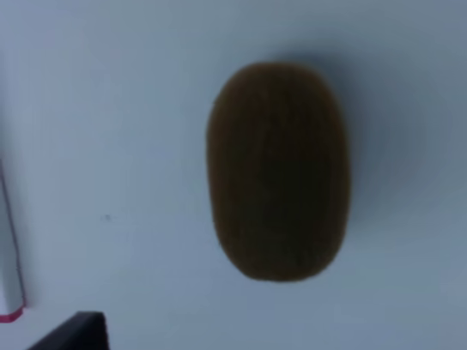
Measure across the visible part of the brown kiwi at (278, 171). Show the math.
Physical size: about 8.1 cm
Edge pixels: (271, 61), (286, 281)
Size in the image = sqrt((286 - 271)^2 + (281 - 61)^2) = 221 px
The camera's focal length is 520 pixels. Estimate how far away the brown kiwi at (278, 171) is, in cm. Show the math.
Distance from the camera = focal length * physical size / size in the image = 520 * 8.1 / 221 = 19.1 cm
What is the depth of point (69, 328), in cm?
10.7
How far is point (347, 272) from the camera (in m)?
0.23
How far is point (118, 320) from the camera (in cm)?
26.4
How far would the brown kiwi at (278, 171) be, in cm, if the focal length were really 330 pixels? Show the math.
Distance from the camera = focal length * physical size / size in the image = 330 * 8.1 / 221 = 12.1 cm
